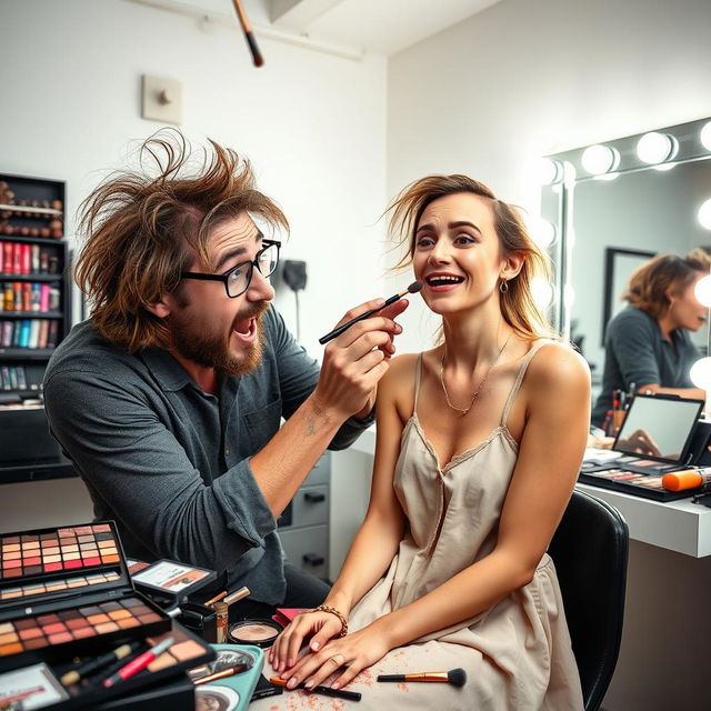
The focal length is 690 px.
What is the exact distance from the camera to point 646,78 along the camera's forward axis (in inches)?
79.7

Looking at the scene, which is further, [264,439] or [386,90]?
[386,90]

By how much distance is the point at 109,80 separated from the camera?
2.56m

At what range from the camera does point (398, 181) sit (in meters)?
3.11

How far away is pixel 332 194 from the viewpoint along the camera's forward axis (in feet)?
10.1

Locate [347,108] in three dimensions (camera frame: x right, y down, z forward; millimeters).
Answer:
(-37, -1100, 3084)

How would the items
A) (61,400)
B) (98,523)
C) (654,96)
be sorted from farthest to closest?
(654,96) > (61,400) > (98,523)

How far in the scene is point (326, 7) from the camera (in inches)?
104

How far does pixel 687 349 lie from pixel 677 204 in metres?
0.41

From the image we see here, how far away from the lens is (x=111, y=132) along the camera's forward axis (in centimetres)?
258

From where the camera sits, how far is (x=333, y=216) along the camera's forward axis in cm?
308

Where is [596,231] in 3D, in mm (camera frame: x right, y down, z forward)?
(776, -400, 2236)

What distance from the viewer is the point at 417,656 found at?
933mm

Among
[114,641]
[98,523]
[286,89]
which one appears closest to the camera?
[114,641]

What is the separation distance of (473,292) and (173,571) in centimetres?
71

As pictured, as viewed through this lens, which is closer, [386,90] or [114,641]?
[114,641]

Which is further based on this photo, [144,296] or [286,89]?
[286,89]

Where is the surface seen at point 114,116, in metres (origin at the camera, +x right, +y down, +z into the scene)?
(-0.90, -0.89, 2.59)

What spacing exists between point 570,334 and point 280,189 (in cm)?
136

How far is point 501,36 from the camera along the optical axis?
251 cm

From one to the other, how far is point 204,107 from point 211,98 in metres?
0.05

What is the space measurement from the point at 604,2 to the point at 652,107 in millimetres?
395

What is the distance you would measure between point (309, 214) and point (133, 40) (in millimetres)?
946
